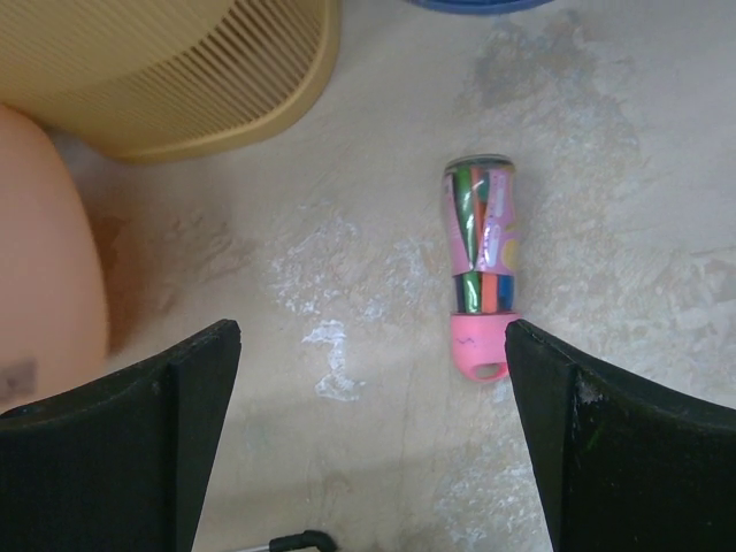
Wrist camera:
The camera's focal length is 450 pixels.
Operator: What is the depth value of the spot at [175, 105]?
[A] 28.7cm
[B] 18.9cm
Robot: A
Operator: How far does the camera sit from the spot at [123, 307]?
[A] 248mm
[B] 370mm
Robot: B
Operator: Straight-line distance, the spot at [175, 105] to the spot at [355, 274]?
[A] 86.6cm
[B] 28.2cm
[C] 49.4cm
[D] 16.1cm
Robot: D
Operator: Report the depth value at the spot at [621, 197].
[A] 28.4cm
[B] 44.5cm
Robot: A
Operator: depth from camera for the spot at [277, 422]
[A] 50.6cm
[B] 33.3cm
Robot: B
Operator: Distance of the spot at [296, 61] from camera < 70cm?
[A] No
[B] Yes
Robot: B
